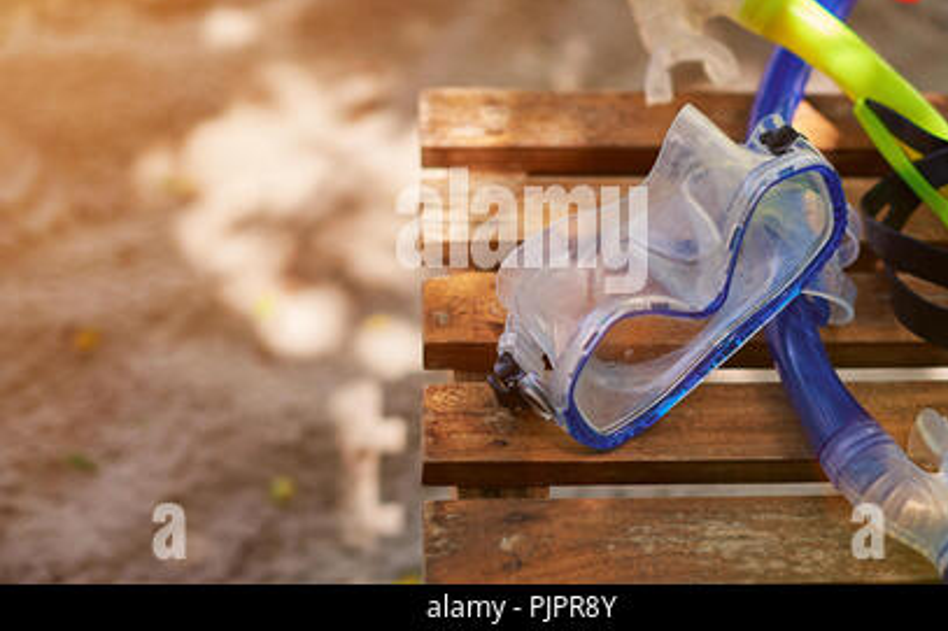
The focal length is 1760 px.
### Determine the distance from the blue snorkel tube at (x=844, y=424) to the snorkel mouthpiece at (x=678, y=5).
About 287 millimetres

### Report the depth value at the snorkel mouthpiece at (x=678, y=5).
About 1013 millimetres

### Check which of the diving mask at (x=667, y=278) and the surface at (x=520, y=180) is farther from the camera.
The surface at (x=520, y=180)

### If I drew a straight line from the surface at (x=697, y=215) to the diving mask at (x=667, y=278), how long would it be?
About 35 millimetres

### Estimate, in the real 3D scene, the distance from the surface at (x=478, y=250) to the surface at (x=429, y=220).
About 33 millimetres

